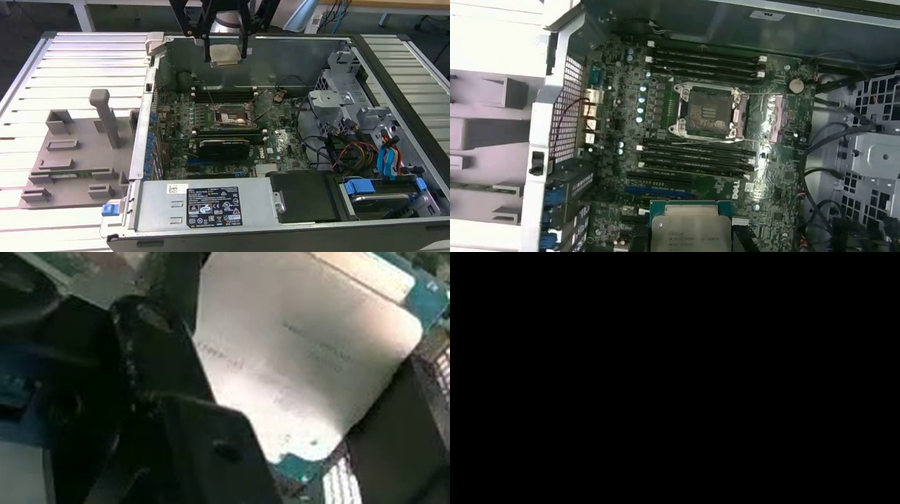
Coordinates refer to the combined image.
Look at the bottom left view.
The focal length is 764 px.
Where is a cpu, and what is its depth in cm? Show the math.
Pixel: (306, 333)
Endpoints: (199, 279), (381, 391)
Span in pixels = √((381 - 199)² + (391 - 279)²) = 214 px
Actual span ≈ 4.1 cm
Depth = focal length × actual span / span in pixels = 764 × 4.1 / 214 = 14.6 cm
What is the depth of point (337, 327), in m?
0.141
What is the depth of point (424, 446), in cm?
13.1
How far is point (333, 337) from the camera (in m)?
0.142
